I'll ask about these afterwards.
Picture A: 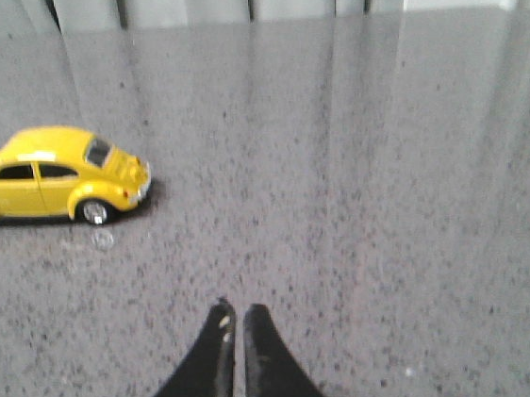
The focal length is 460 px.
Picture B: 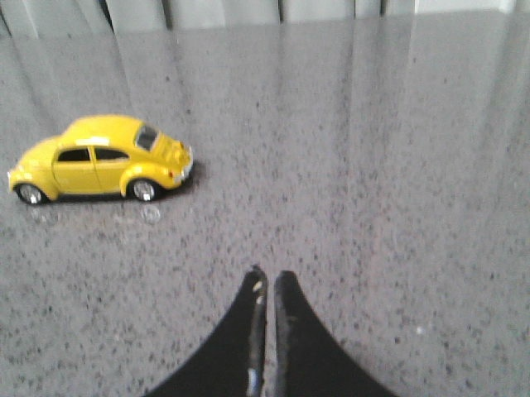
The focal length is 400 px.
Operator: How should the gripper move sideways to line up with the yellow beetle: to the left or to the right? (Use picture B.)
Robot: left
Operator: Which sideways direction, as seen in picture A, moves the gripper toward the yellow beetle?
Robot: left
